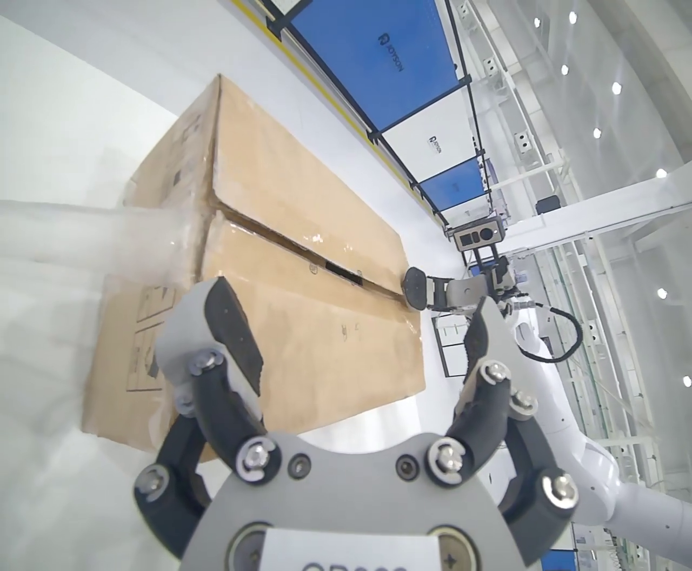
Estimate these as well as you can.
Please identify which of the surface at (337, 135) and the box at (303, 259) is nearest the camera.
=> the box at (303, 259)
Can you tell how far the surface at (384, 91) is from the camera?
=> 2.31 m
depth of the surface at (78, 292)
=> 0.20 m
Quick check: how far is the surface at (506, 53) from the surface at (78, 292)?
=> 6.60 m
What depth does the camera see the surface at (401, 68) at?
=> 2.13 m
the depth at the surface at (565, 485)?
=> 0.06 m
